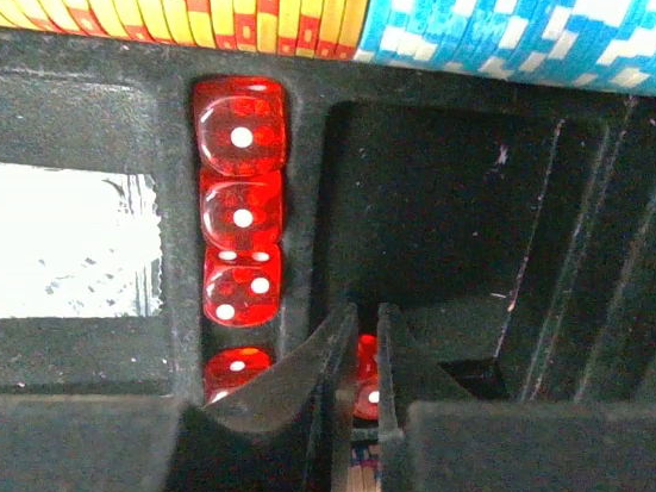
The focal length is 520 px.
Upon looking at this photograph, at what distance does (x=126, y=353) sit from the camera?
14.8cm

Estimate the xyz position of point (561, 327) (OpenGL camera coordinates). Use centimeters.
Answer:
(6.7, -2.3, -14.1)

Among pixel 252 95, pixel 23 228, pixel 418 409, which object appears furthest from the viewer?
pixel 23 228

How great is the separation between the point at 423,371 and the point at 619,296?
0.213ft

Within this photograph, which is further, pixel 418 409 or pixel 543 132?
pixel 543 132

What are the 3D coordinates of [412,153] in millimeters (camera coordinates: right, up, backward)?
(22, 24, -132)

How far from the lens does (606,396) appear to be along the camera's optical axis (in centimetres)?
13.1

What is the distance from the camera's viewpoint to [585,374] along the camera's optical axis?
0.438ft

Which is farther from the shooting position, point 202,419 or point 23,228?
point 23,228

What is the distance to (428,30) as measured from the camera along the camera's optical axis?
0.275ft

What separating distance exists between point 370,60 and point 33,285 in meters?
0.10

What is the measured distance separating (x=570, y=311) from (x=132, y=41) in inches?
4.83

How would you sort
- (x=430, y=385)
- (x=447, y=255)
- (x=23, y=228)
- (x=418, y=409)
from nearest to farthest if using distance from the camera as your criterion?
(x=418, y=409), (x=430, y=385), (x=23, y=228), (x=447, y=255)

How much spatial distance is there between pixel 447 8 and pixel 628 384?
0.342 ft

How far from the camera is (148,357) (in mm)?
150

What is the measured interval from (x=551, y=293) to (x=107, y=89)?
0.403 ft

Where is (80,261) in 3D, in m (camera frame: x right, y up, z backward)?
(-0.060, -0.004, -0.133)

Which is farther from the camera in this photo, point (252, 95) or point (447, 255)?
point (447, 255)

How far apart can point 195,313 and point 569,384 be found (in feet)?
0.34

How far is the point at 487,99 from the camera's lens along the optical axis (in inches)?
4.32

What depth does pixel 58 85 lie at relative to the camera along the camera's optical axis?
115 millimetres

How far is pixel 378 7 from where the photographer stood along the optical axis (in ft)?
0.27

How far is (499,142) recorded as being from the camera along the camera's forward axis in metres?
0.13
